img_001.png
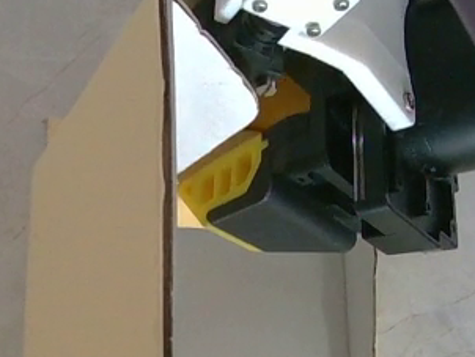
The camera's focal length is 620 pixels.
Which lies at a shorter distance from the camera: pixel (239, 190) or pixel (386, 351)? pixel (239, 190)
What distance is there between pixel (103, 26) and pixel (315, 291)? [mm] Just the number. 167
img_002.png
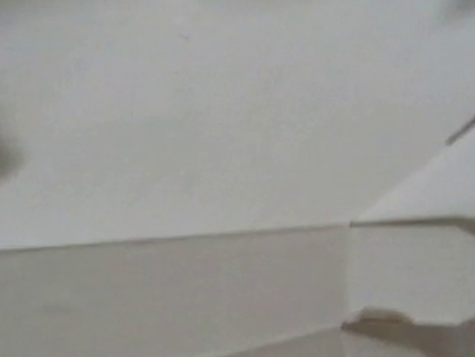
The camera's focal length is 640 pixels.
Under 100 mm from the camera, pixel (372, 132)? nope
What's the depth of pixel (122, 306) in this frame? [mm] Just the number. 180
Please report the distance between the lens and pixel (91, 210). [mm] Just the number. 171
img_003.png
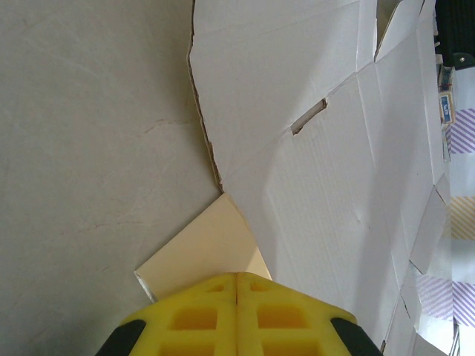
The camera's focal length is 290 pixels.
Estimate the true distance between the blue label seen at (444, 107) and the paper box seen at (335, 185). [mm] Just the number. 392
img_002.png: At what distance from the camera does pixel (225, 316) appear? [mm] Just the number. 207
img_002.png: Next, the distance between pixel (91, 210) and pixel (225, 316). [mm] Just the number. 63
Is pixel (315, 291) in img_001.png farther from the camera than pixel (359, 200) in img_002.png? yep
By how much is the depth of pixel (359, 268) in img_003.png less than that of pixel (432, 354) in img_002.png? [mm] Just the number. 90
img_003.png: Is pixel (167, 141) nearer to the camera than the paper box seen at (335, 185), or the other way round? pixel (167, 141)
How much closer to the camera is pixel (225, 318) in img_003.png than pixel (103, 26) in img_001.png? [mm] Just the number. 249
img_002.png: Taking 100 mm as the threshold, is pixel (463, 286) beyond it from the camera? yep
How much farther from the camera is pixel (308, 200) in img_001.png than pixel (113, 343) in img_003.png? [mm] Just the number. 150
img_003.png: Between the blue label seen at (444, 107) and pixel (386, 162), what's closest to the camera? pixel (386, 162)
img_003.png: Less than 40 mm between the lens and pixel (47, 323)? nope
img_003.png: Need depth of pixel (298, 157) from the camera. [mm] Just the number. 143
